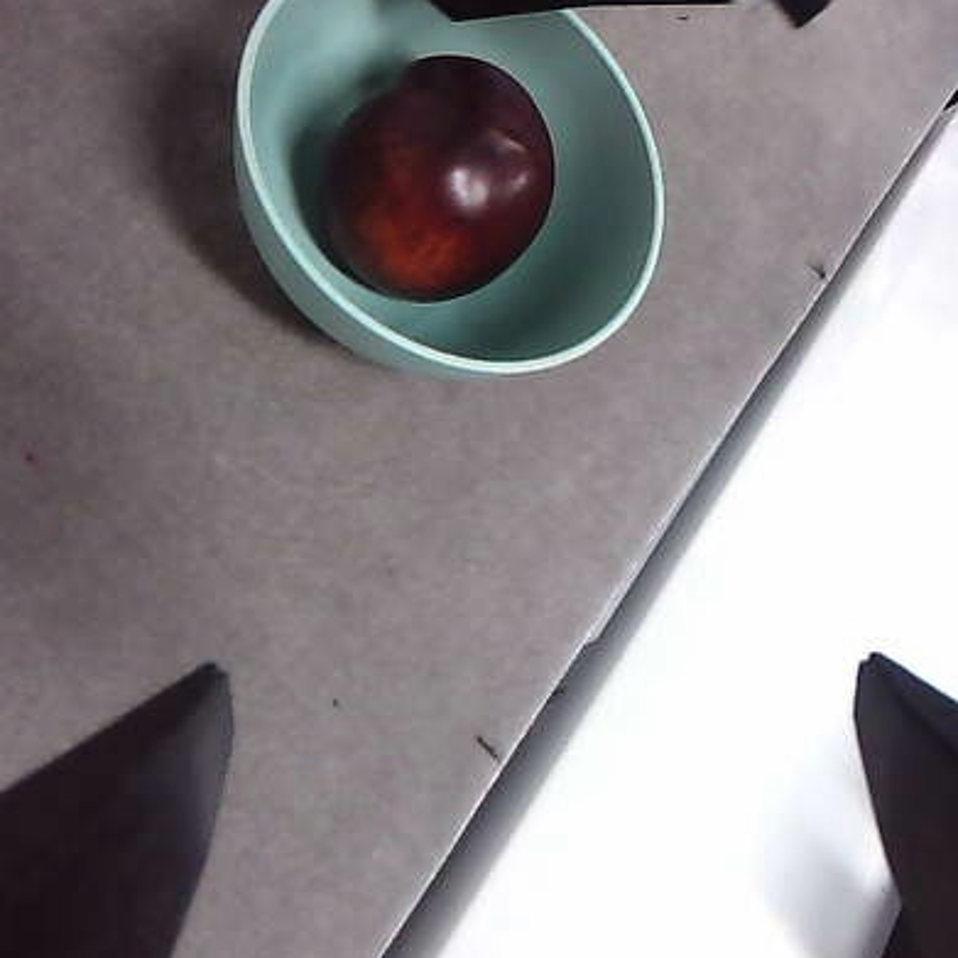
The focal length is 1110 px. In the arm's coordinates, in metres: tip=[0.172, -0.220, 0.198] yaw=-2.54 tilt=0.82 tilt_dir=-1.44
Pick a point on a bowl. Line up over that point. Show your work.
Bowl: at (591, 312)
Where the gripper would land: (237, 774)
Gap right in the picture ≈ 0.073 m
Gap up in the picture ≈ 0.117 m
Picture right, in the arm's axes = (cos(yaw), sin(yaw)) = (cos(-2.54), sin(-2.54)) = (-0.824, -0.566)
Picture up, in the arm's axes = (-sin(yaw), cos(yaw)) = (0.566, -0.824)
Move = gap right × picture right + gap up × picture up = 0.073 × (-0.824, -0.566) + 0.117 × (0.566, -0.824) = (0.006, -0.138) m
New position = tip + move = (0.172, -0.220) + (0.006, -0.138) = (0.178, -0.358) m
Distance to move = √(0.006² + (-0.138)²) = 0.138 m
Already lined up (within 0.02 m)? 0.138 ≥ 0.02, so no
